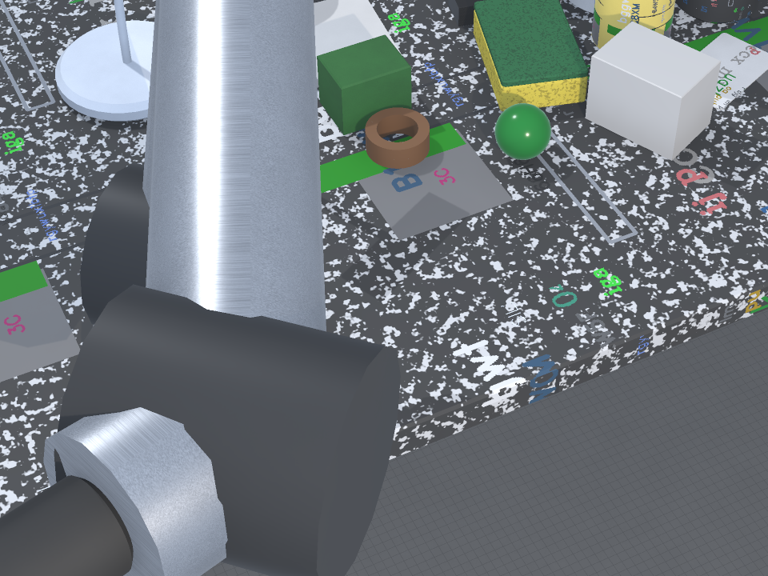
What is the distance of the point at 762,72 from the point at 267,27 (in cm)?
60.7

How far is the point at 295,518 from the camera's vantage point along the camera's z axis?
0.61 metres

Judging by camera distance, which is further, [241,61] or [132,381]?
[241,61]

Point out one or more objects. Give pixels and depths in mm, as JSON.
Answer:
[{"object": "block", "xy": [362, 82], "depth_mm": 1174}]

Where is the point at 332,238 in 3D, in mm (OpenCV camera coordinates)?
(-38, -37, 1127)

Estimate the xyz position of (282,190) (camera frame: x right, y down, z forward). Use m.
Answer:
(-0.047, -0.044, 0.704)

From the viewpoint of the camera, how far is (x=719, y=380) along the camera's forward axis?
73.57 inches

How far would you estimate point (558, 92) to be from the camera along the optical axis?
3.977 feet

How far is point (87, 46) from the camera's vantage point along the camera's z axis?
125.9cm

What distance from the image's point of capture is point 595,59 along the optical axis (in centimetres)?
116.7

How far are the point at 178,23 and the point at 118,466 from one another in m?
0.27

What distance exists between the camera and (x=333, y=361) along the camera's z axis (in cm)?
62.4

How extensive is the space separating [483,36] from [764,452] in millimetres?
765

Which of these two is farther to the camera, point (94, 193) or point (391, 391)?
point (94, 193)

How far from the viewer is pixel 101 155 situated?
1.19 meters

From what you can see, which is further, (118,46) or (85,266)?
(118,46)

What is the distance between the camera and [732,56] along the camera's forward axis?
1.26m

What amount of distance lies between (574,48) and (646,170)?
0.12m
